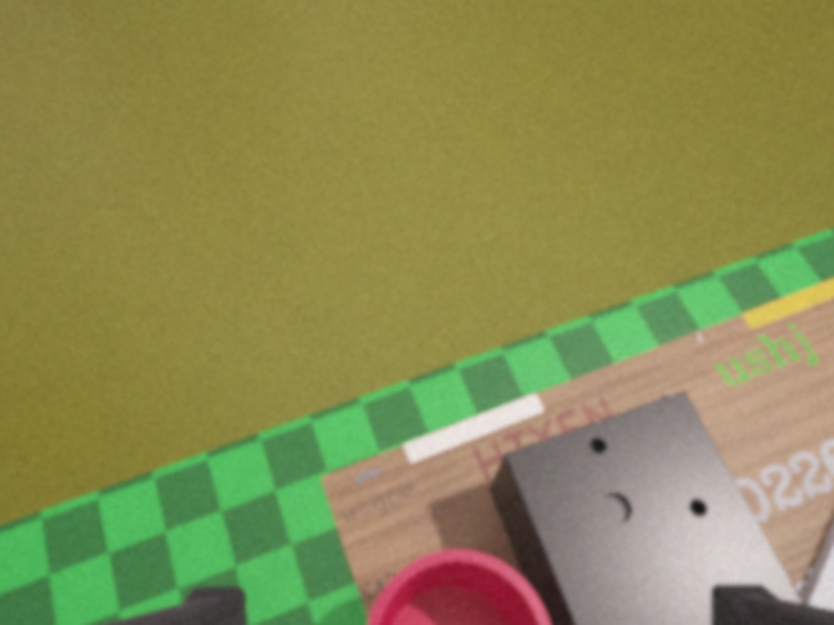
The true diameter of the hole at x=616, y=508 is 1.1 cm.
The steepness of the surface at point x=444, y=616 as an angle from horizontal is 0 degrees.
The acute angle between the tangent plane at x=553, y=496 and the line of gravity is 90 degrees.
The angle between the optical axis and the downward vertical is 26 degrees.
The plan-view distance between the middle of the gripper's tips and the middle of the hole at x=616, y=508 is 7.9 cm.
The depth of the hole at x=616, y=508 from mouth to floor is 0.4 cm.
